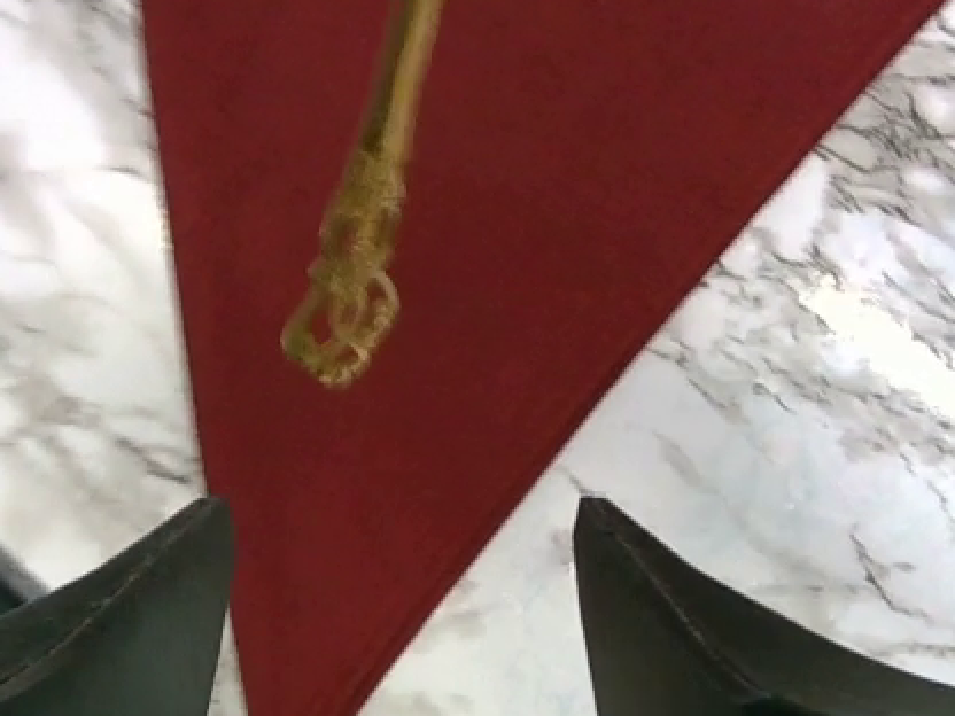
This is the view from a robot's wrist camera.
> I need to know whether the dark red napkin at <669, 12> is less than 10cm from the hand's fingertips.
no
